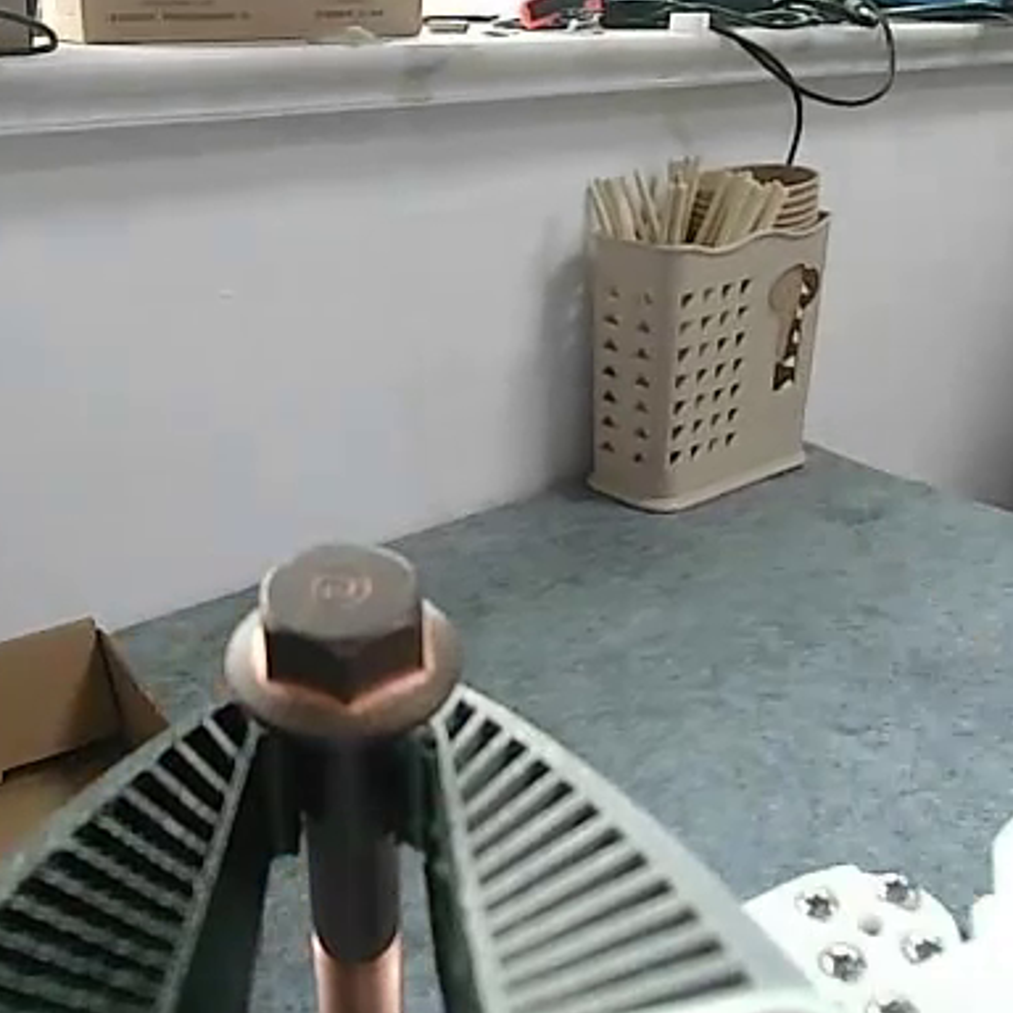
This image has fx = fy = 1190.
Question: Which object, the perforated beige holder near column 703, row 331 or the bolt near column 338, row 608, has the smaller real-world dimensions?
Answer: The bolt.

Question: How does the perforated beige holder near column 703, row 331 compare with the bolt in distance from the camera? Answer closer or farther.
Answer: Farther.

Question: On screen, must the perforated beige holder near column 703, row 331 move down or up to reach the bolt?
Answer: Down.

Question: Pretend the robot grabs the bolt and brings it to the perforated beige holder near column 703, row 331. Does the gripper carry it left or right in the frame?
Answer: Right.

